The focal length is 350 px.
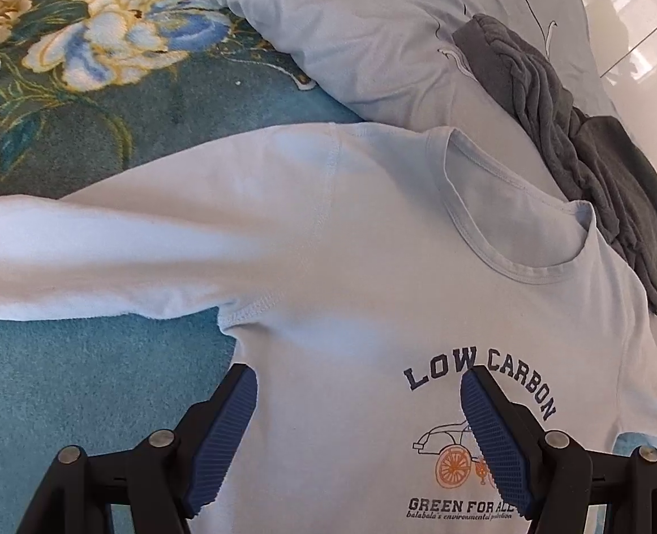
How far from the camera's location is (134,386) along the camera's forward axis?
0.13 m

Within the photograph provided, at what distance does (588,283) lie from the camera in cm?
22.2

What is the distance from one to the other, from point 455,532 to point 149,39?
1.384ft

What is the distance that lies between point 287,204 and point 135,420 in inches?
5.27

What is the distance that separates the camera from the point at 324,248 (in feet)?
0.60

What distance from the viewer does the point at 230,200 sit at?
18.1 centimetres

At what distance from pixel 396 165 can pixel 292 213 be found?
0.08 meters

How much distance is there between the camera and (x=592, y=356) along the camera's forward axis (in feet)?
0.69

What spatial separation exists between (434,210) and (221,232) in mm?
133

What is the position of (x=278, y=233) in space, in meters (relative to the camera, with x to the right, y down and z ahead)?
(-0.026, -0.017, 0.177)

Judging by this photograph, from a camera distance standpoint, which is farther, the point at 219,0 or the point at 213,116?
the point at 219,0

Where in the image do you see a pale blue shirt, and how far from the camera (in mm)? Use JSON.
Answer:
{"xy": [350, 273], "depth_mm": 183}

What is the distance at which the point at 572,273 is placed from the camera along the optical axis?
0.22 meters

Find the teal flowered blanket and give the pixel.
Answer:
(39, 132)

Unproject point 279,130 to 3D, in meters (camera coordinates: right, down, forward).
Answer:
(-0.032, -0.086, 0.207)

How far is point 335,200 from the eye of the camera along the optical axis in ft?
0.63

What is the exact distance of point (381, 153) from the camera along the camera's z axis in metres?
0.22

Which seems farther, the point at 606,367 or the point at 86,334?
the point at 606,367
